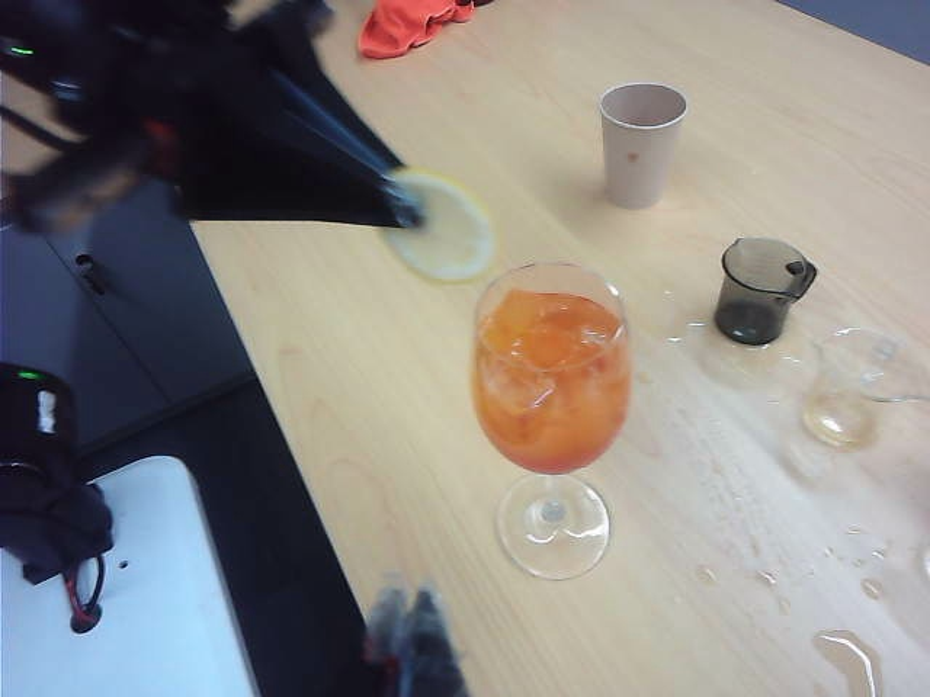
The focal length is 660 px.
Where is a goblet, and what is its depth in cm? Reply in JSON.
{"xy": [551, 381], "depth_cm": 28.1}
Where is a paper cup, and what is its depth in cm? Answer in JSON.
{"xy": [640, 143], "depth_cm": 57.0}
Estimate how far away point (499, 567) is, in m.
0.417
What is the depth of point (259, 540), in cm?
134.4
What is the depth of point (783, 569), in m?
0.398
